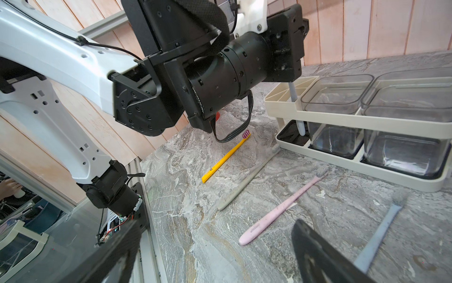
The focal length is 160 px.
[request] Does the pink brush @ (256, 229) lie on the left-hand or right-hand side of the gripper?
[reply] right
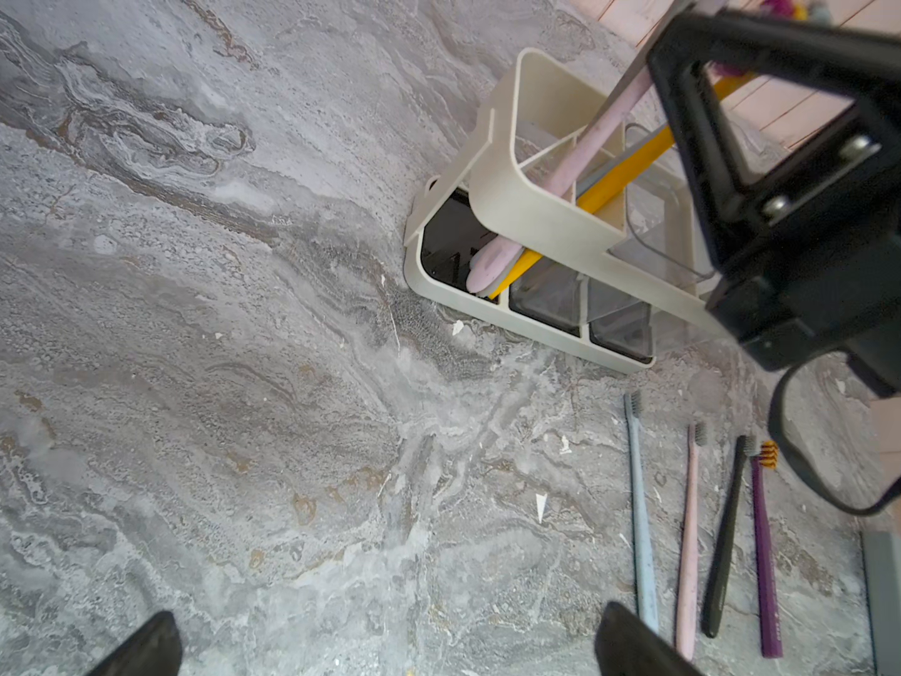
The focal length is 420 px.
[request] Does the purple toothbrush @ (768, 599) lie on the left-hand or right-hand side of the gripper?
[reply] right
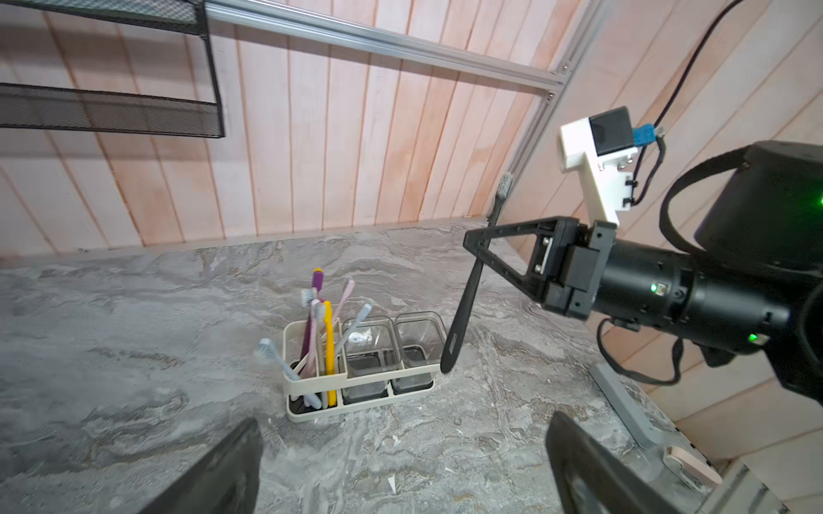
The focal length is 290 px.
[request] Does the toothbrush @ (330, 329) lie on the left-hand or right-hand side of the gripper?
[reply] left
